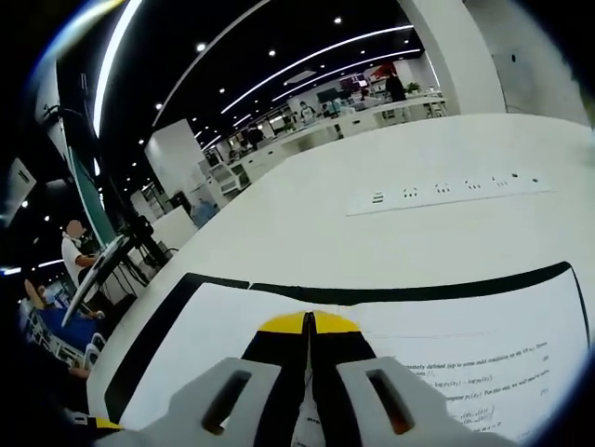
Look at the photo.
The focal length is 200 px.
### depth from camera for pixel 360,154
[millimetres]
roughly 440mm

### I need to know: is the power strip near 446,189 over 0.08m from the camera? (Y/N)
Y

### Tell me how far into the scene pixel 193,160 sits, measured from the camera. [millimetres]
roughly 3857mm

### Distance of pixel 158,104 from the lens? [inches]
roughly 94.1in

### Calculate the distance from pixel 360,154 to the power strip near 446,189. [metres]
roughly 0.293m

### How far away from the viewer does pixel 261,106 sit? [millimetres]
roughly 4976mm

